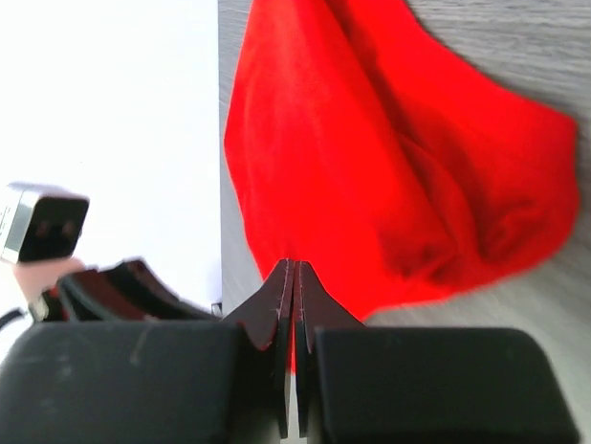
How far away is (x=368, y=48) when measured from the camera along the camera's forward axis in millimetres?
179

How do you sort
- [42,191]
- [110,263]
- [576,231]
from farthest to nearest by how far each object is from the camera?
1. [110,263]
2. [42,191]
3. [576,231]

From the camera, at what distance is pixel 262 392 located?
0.06 m

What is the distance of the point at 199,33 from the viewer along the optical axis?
1.501 ft

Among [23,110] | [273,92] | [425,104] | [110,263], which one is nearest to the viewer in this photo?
[425,104]

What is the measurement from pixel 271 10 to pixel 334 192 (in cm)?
12.3

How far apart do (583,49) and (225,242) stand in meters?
0.48

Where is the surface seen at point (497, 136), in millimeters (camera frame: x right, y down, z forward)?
(69, -29, 127)

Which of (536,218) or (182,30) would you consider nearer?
(536,218)

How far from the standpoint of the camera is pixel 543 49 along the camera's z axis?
113mm

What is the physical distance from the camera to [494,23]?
0.12 meters

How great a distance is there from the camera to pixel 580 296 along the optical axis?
113 mm

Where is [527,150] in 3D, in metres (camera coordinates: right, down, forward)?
(0.074, -0.023, 0.118)

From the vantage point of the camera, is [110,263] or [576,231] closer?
[576,231]

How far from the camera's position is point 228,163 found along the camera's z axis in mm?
331

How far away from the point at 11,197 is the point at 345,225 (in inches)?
7.12

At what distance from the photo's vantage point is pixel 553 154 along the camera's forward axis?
0.364 feet

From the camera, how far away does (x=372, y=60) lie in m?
0.18

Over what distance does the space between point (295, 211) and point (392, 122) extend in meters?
0.09

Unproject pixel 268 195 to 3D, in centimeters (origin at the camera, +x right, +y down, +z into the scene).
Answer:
(-1.9, -1.8, 26.1)

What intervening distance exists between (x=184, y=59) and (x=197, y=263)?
31.8 cm

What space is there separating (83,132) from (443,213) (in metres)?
0.47

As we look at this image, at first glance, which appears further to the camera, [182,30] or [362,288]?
[182,30]
